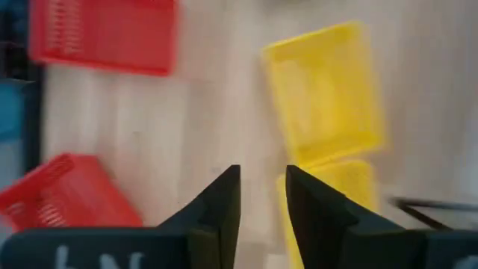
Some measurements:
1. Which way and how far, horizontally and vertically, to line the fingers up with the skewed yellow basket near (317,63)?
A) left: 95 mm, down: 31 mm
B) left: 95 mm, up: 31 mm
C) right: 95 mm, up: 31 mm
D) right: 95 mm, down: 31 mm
C
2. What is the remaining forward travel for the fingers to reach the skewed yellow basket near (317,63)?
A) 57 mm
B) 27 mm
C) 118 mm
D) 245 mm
D
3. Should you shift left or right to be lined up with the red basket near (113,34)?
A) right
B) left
B
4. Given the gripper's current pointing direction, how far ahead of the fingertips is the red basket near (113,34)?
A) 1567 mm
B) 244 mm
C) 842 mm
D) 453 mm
B
